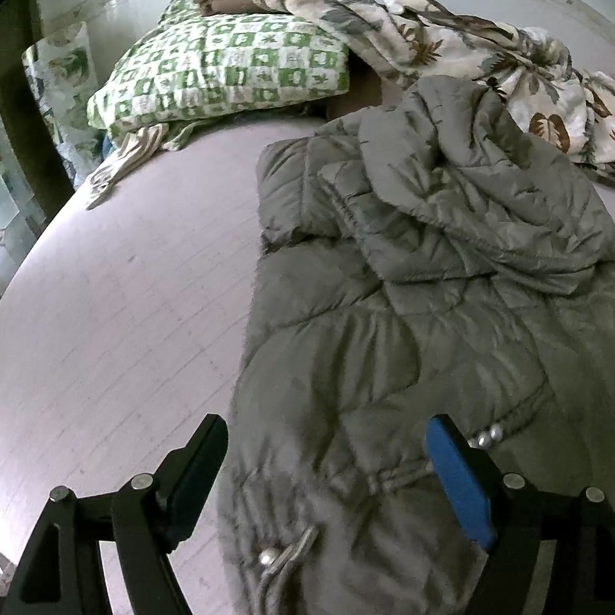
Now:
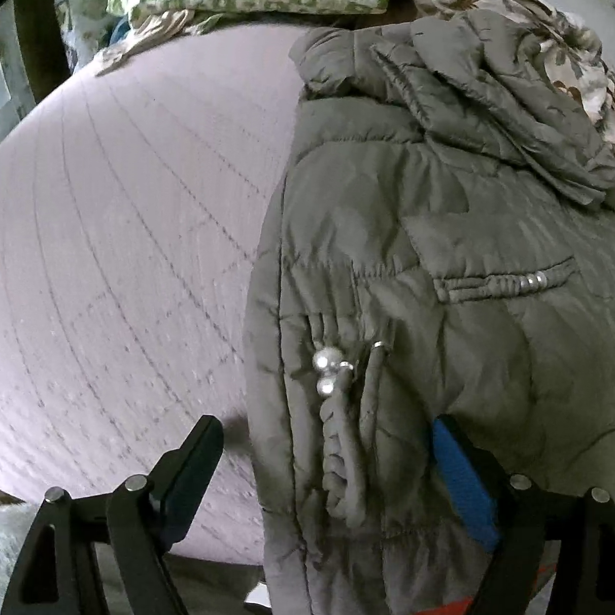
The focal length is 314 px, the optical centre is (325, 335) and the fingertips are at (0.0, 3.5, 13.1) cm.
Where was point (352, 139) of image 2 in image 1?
[296, 324]
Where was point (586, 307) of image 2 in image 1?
[555, 440]
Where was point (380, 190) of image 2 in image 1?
[314, 395]
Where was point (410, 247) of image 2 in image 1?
[345, 446]
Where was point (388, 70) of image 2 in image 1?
[337, 203]
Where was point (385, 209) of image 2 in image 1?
[319, 415]
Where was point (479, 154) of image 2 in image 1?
[442, 281]
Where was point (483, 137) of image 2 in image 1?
[442, 264]
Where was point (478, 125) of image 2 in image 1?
[435, 249]
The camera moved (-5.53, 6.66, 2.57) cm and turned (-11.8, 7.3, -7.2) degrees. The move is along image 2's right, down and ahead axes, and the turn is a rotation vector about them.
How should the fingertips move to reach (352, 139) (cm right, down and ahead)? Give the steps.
Match in image 1: (296, 324)
Lens distortion: too large to triangulate
Estimated depth ≈ 16.2 cm
Right of the camera ≈ 1.7 cm
Down from the camera ≈ -11.8 cm
Offset = (right, down, depth) - fingertips = (1.7, -11.8, 16.2) - (0.0, 3.5, 13.1) = (1.7, -15.3, 3.1) cm
Between the fingers? no
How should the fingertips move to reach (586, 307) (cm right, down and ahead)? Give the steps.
Match in image 1: (555, 440)
Lens distortion: too large to triangulate
Estimated depth ≈ 14.9 cm
Right of the camera ≈ 16.9 cm
Down from the camera ≈ -1.8 cm
Offset = (right, down, depth) - fingertips = (16.9, -1.8, 14.9) - (0.0, 3.5, 13.1) = (16.9, -5.3, 1.8) cm
Between the fingers? no
